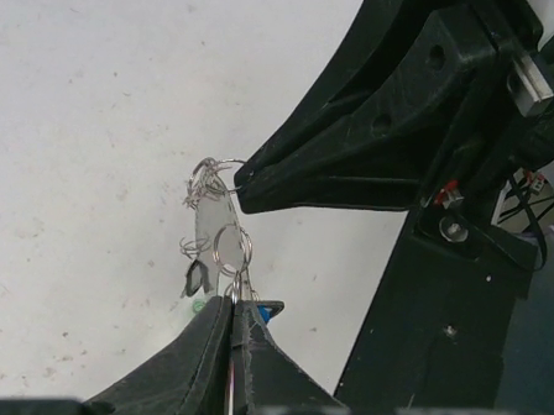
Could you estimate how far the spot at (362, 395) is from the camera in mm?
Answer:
449 millimetres
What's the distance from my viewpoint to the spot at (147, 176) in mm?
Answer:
516 millimetres
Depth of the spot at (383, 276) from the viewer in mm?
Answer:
510 millimetres
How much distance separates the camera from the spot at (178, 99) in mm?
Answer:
566 millimetres
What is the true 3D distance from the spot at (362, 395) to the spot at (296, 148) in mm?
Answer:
295 millimetres
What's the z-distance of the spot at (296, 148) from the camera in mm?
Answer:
230 millimetres
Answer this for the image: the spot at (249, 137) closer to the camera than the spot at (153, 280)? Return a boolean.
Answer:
false
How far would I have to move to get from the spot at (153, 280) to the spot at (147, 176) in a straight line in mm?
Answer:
109 millimetres
